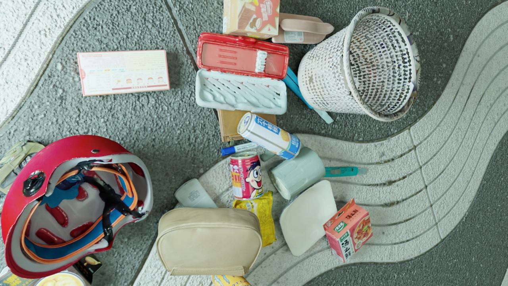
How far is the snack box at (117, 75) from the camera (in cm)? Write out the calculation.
Opposite edges: (79, 74), (167, 69)
Physical span ≈ 16.5 cm
Span in pixels = √((167 - 79)² + (74 - 69)²) = 88 px
Focal length ≈ 360 px
Depth = focal length · physical span / span in pixels = 360 · 16.5 / 88 = 67.5 cm
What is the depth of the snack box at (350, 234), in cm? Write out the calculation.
Opposite edges: (330, 248), (368, 212)
Physical span ≈ 13.2 cm
Span in pixels = √((368 - 330)² + (248 - 212)²) = 52 px
Depth = focal length · physical span / span in pixels = 360 · 13.2 / 52 = 91.4 cm
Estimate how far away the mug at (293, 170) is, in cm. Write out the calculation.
Opposite edges: (275, 188), (318, 156)
Physical span ≈ 12.4 cm
Span in pixels = √((318 - 275)² + (188 - 156)²) = 54 px
Depth = focal length · physical span / span in pixels = 360 · 12.4 / 54 = 82.7 cm
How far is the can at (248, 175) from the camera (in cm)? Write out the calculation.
Opposite edges: (243, 151), (249, 199)
Physical span ≈ 10.3 cm
Span in pixels = √((249 - 243)² + (199 - 151)²) = 48 px
Depth = focal length · physical span / span in pixels = 360 · 10.3 / 48 = 77.3 cm
